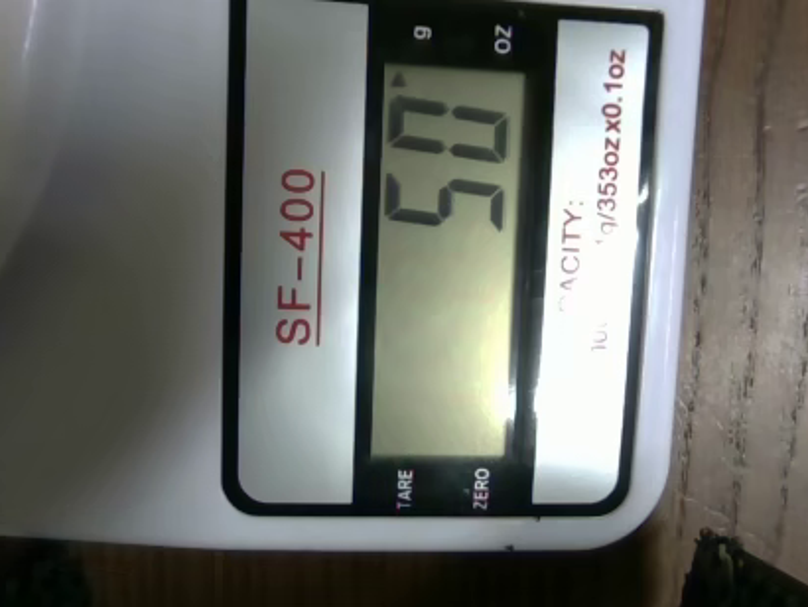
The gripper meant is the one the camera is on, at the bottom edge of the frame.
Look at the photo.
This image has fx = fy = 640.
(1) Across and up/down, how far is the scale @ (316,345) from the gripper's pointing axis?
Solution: Move the gripper 9 mm left and 35 mm up.
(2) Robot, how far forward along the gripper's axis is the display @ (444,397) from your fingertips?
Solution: 6 mm or so.
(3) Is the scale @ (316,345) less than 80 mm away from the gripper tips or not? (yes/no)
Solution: yes
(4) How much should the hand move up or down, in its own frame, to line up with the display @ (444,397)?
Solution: Move the gripper 28 mm up.
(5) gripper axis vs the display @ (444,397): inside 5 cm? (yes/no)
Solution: yes
